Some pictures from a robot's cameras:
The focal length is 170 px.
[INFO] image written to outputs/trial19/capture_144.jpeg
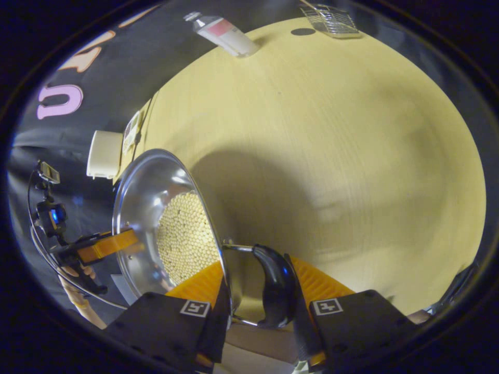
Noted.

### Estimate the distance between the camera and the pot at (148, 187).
Roughly 234 millimeters.

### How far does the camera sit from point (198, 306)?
Roughly 60 millimeters.

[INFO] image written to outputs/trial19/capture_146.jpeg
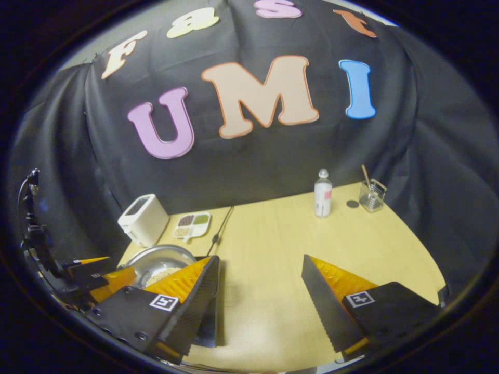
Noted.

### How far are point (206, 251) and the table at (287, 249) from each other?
Roughly 279 millimeters.

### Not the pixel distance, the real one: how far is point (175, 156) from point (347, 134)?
Roughly 677 millimeters.

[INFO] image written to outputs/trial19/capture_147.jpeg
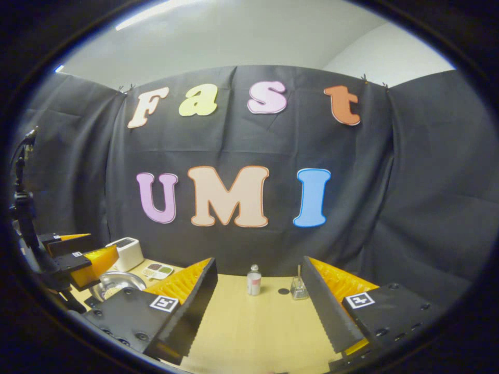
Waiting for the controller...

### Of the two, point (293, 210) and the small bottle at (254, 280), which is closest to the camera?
The small bottle at (254, 280).

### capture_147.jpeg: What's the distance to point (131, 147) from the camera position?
Roughly 754 millimeters.

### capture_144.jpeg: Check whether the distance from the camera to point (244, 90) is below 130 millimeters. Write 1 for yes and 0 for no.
0

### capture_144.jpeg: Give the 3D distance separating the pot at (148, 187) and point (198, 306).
Roughly 231 millimeters.

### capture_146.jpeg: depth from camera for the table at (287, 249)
Roughly 471 millimeters.

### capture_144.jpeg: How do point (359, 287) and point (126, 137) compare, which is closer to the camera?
Point (359, 287).

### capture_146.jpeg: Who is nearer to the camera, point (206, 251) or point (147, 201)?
Point (206, 251).

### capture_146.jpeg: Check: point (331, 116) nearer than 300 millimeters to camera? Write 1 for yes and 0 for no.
0

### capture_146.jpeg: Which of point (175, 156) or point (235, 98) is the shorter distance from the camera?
Point (235, 98).

